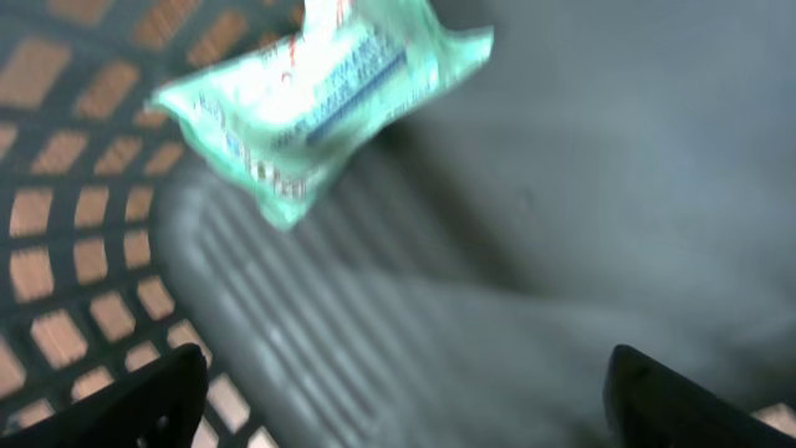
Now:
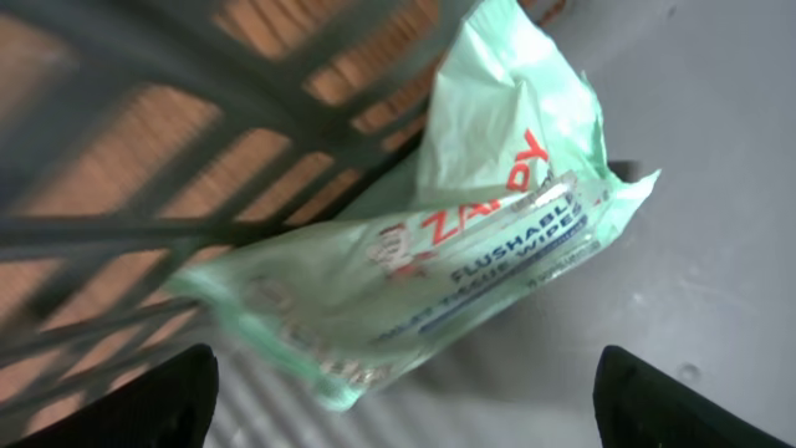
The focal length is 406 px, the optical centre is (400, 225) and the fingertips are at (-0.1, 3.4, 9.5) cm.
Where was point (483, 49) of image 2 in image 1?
out of view
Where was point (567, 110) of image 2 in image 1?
out of view
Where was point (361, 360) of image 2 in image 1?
[274, 164]
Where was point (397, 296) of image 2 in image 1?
[278, 106]
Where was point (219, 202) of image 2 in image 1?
[170, 38]
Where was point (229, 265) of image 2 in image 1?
[184, 89]
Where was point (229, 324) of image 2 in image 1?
[193, 139]
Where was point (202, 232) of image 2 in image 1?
[163, 60]
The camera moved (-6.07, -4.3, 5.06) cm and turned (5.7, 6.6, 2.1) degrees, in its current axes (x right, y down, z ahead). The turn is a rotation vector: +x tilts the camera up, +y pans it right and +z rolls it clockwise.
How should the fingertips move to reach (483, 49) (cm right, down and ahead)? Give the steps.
In image 1: out of view, so can't triangulate
Depth by eye ~ 8.2 cm
Right of the camera = (x - centre x) * depth / focal length = (483 - 400) * 8.2 / 406 = 1.7 cm
Down from the camera = (y - centre y) * depth / focal length = (49 - 225) * 8.2 / 406 = -3.6 cm
Offset = (right, down, depth) - fingertips = (1.7, -3.6, 8.2) - (-0.1, 3.4, 9.5) = (1.8, -7.0, -1.3) cm
Between the fingers? no
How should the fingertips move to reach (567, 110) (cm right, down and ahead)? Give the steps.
In image 1: out of view, so can't triangulate
Depth by eye ~ 9.0 cm
Right of the camera = (x - centre x) * depth / focal length = (567 - 400) * 9.0 / 406 = 3.7 cm
Down from the camera = (y - centre y) * depth / focal length = (110 - 225) * 9.0 / 406 = -2.5 cm
Offset = (right, down, depth) - fingertips = (3.7, -2.5, 9.0) - (-0.1, 3.4, 9.5) = (3.8, -5.9, -0.5) cm
Between the fingers? no
